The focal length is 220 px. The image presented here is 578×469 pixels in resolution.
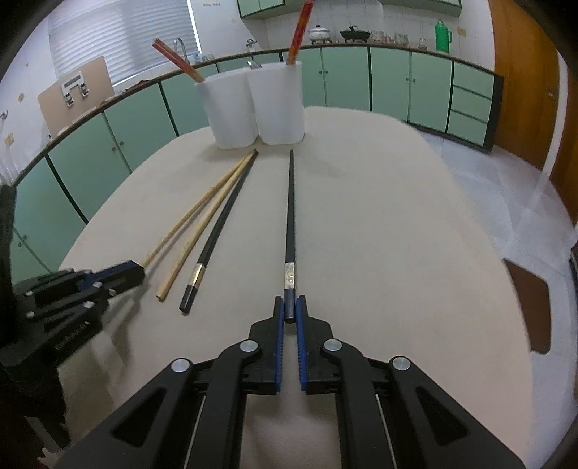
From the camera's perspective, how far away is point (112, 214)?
0.884 feet

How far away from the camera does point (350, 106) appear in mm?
1813

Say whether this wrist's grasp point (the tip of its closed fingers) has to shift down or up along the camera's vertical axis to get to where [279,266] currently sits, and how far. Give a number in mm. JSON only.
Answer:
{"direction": "up", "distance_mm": 21}

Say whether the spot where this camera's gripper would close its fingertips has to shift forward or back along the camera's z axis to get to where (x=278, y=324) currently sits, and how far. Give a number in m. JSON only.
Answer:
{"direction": "back", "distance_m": 0.037}

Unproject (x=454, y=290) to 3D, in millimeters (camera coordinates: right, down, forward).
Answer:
(115, 32, 120)

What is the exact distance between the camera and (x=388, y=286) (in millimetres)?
134

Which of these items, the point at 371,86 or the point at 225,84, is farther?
the point at 371,86

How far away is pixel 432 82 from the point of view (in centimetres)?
115.5

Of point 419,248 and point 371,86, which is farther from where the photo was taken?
point 371,86

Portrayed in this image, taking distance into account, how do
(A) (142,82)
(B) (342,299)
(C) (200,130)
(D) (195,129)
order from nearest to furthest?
1. (B) (342,299)
2. (C) (200,130)
3. (A) (142,82)
4. (D) (195,129)

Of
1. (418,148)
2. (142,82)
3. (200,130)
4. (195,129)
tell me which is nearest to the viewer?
(418,148)

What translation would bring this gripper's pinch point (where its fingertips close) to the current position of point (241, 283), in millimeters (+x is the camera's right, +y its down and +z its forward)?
(-35, -9, 24)

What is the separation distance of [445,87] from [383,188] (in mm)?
1938

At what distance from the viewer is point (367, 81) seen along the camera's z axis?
1.515 meters

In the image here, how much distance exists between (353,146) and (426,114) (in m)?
1.890

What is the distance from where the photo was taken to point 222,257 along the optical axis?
0.172 meters

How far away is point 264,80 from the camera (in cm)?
22.5

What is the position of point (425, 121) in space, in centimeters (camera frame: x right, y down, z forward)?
(120.7, -110.4, 146.6)

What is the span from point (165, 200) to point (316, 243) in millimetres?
210

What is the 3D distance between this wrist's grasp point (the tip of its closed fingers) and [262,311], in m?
0.021

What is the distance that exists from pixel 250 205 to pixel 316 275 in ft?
0.342

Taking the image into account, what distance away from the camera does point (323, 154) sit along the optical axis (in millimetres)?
265

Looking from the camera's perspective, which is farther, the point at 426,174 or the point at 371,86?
the point at 371,86

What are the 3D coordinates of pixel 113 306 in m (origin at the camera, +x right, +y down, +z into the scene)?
(-0.164, 0.057, 0.152)

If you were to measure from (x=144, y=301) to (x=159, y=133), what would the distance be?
1.532 metres

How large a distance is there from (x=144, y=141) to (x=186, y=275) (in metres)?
1.489

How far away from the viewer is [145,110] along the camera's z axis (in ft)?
3.352
